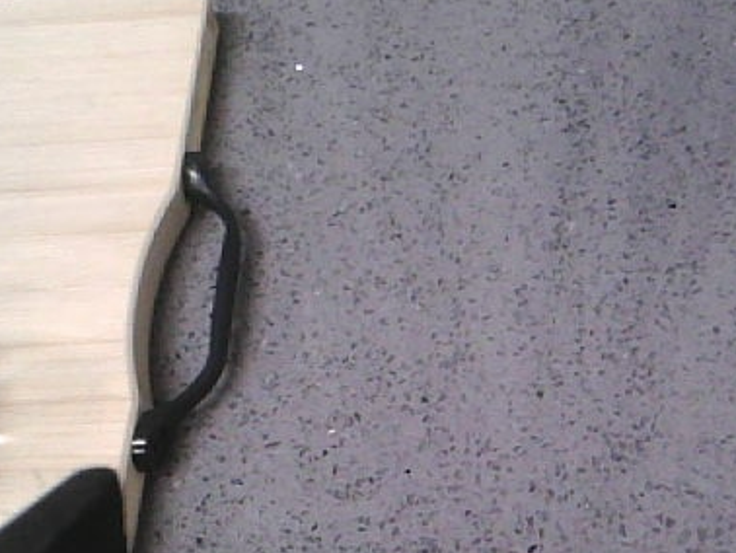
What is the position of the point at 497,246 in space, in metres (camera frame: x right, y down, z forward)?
(0.043, -0.010, 0.316)

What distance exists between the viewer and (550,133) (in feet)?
1.116

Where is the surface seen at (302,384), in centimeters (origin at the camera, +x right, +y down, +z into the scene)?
(-2.0, 3.3, 29.9)

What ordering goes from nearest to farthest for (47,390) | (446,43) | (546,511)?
(546,511) → (47,390) → (446,43)

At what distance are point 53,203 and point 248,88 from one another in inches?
3.41

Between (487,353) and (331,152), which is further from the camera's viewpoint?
(331,152)

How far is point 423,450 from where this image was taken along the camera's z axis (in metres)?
0.280

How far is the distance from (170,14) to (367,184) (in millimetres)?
106

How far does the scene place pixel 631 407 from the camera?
278 millimetres

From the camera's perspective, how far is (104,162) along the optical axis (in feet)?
1.105

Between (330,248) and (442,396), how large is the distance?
0.069 meters

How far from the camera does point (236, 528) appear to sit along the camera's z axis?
0.906ft

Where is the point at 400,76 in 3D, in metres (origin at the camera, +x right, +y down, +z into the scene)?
(0.012, -0.076, 0.365)

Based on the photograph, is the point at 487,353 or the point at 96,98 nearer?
the point at 487,353

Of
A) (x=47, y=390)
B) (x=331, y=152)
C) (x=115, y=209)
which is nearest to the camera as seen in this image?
(x=47, y=390)

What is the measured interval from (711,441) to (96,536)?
8.21 inches

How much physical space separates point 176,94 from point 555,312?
158mm

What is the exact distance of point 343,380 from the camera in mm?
297

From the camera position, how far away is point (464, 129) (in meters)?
0.346

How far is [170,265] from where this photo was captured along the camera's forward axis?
1.084 feet

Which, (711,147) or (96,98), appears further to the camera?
(96,98)

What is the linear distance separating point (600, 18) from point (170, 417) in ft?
0.728

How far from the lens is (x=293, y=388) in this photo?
298 millimetres
